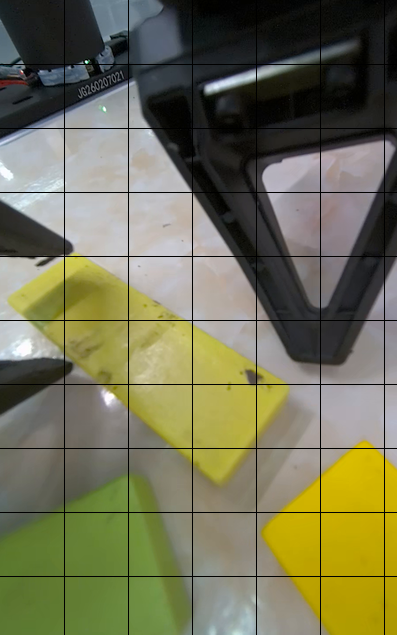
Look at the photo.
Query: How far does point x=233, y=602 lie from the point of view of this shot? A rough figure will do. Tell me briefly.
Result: Depth: 0.07 m.
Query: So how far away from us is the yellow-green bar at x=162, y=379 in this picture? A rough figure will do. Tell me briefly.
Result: 0.08 m.
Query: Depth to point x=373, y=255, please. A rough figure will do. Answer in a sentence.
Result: It's 0.07 m away.
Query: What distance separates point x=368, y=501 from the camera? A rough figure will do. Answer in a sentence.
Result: It's 0.06 m away.
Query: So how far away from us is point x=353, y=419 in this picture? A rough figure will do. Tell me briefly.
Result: Approximately 0.08 m.
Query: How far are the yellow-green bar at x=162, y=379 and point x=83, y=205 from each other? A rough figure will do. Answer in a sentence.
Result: My estimate is 0.12 m.
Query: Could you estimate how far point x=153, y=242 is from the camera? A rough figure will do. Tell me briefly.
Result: About 0.13 m from the camera.
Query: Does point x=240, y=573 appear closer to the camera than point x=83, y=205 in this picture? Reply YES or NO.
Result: YES
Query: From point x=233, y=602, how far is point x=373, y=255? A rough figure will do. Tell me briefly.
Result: roughly 0.08 m
